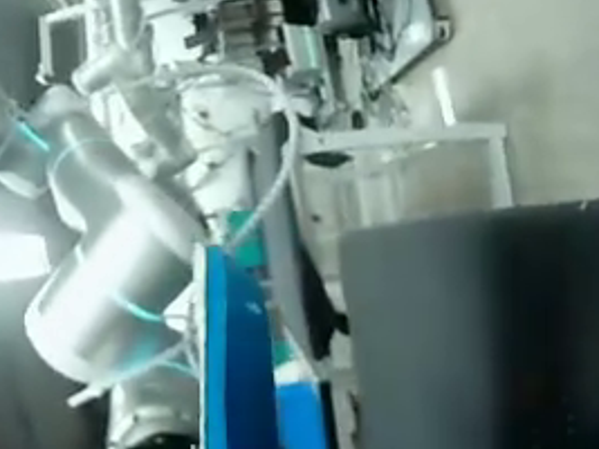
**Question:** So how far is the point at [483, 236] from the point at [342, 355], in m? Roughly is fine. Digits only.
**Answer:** 1.2

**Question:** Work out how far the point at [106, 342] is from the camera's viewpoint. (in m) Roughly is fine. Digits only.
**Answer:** 0.4

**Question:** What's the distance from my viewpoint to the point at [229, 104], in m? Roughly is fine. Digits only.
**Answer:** 4.5

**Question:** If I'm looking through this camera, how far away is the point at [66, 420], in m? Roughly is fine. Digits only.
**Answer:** 4.0

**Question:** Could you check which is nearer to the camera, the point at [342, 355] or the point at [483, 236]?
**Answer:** point at [483, 236]

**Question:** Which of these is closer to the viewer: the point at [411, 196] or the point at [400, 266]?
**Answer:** point at [400, 266]

